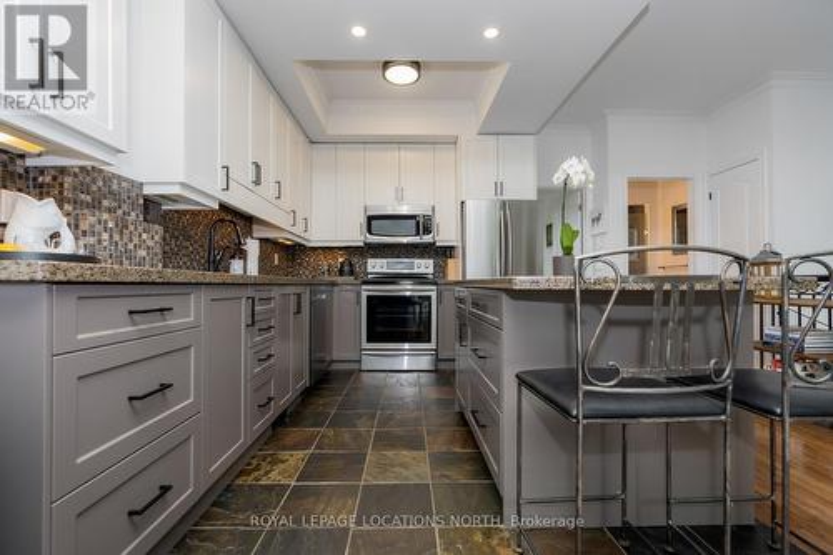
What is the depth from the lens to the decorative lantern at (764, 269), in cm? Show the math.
Edge pixels: (767, 243), (764, 295)
True span across the line of sight ≈ 16.1 cm
Span in pixels = sqrt((767 - 764)^2 + (295 - 243)^2) = 52 px
Focal length ≈ 400 px
Depth = focal length * true span / span in pixels = 400 * 16.1 / 52 = 123.8 cm
